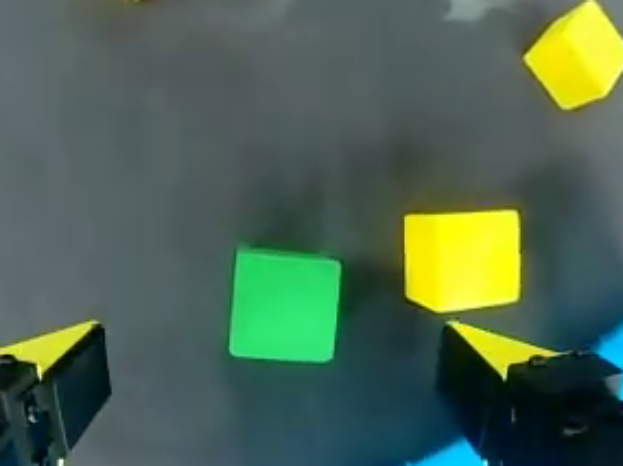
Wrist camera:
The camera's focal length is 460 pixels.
Estimate the green cube located at (x=287, y=307)'s real width, not how big it looks in the image. No need to be exact. Tell me briefly.

1 inch

How far is it from the green cube located at (x=287, y=307) over to the yellow cube located at (x=462, y=261)? No need to be exact. Tell me briefly.

Approximately 2 inches.

